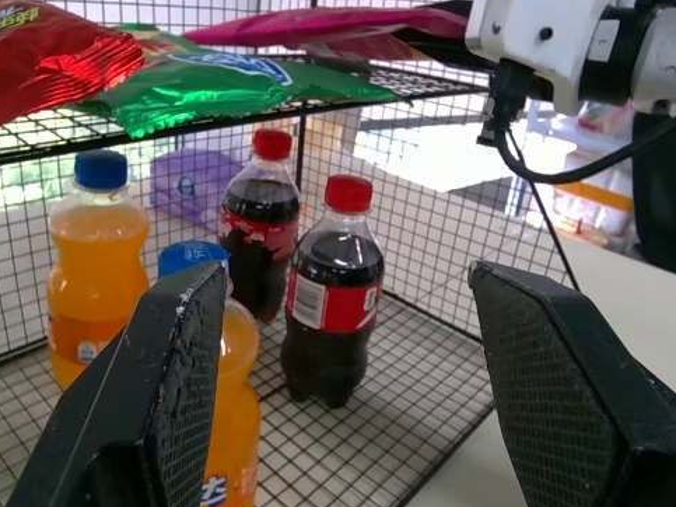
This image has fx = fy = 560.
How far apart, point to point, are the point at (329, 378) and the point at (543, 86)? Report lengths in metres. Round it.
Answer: Best guess: 0.21 m.
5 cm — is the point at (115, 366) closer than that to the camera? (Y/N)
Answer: N.
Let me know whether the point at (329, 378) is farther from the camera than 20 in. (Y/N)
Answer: N.
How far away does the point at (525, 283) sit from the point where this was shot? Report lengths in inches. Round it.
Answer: The camera is 3 in from the point at (525, 283).
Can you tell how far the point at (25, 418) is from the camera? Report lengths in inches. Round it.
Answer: It's 13 in away.
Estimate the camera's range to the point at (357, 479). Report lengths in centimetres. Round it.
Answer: I'd say 32 cm.
